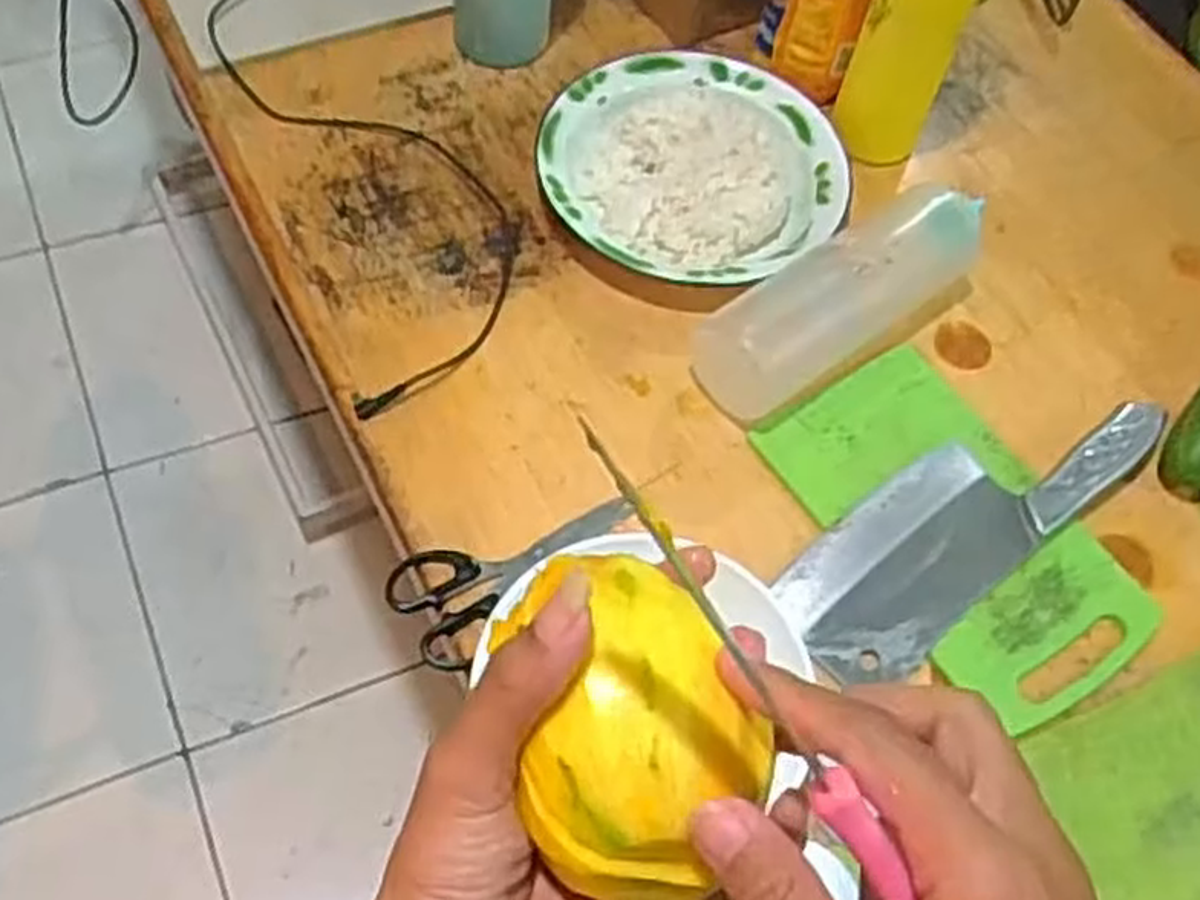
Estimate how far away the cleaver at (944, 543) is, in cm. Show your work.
Endpoints: (840, 682), (1149, 402)
Actual size ≈ 25.0 cm
Size in pixels = √((1149 − 840)² + (682 − 402)²) = 417 px
Focal length ≈ 1150 px
Depth = focal length × actual size ÷ size in pixels = 1150 × 25.0 ÷ 417 = 68.9 cm
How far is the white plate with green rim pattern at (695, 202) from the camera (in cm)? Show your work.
Endpoints: (536, 168), (850, 168)
Actual size ≈ 21.9 cm
Size in pixels = 850 − 536 = 314 px
Depth = focal length × actual size ÷ size in pixels = 1150 × 21.9 ÷ 314 = 80.2 cm
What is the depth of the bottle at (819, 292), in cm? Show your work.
Endpoints: (697, 384), (984, 203)
Actual size ≈ 21.8 cm
Size in pixels = √((984 − 697)² + (384 − 203)²) = 339 px
Depth = focal length × actual size ÷ size in pixels = 1150 × 21.8 ÷ 339 = 74.0 cm
